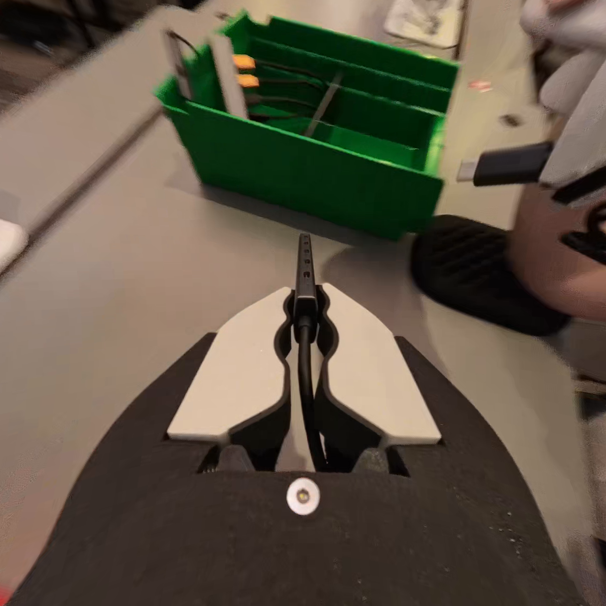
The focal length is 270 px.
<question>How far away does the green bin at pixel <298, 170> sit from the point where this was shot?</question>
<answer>Somewhere near 27.7cm.</answer>
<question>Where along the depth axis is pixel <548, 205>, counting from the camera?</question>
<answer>About 22.9cm from the camera.</answer>
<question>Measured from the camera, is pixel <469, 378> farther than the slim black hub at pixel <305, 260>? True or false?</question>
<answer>True</answer>
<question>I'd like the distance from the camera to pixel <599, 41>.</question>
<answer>Depth: 7.2cm.</answer>
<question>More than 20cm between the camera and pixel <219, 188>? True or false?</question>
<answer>True</answer>
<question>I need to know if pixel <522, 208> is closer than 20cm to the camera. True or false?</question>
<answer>False</answer>
